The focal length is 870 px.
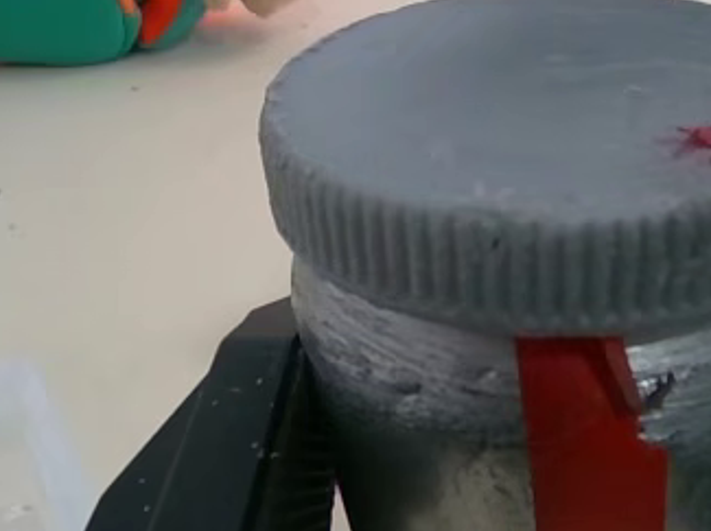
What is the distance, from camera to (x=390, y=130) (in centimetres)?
6.5

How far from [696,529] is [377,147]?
0.038m

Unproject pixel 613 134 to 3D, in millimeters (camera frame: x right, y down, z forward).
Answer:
(19, -10, 61)

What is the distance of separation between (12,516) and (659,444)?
20.9 cm

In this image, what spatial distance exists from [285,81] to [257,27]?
465 mm

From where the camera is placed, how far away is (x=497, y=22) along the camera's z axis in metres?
0.081

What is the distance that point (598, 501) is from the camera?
61mm

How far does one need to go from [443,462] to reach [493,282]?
0.017 m

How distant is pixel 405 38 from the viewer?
0.081 meters

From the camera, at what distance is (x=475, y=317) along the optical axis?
0.058 metres

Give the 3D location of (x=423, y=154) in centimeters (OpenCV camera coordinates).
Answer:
(0.5, -0.8, 6.2)

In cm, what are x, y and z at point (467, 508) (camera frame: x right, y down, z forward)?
(0.9, 1.9, 6.6)

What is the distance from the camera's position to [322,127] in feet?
0.217

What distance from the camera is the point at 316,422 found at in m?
0.077

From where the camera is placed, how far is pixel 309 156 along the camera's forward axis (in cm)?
6.3

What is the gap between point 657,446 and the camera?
0.059 m

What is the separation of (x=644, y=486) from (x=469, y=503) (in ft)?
0.043
